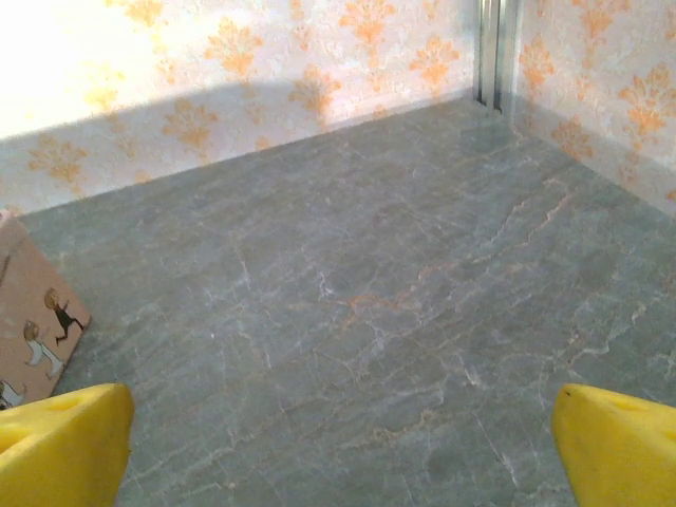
Compute the depth of point 326,486 in camera coordinates. 16.9 centimeters
Compute the depth of point 167,20 in camera coordinates. 39.2 centimeters
Compute the depth of point 93,141 in camera coordinates. 43.3 centimeters
Compute the depth of point 618,357 in camera coordinates. 19.1 centimeters
Compute the depth of point 378,17 in camera coordinates. 43.5 centimeters
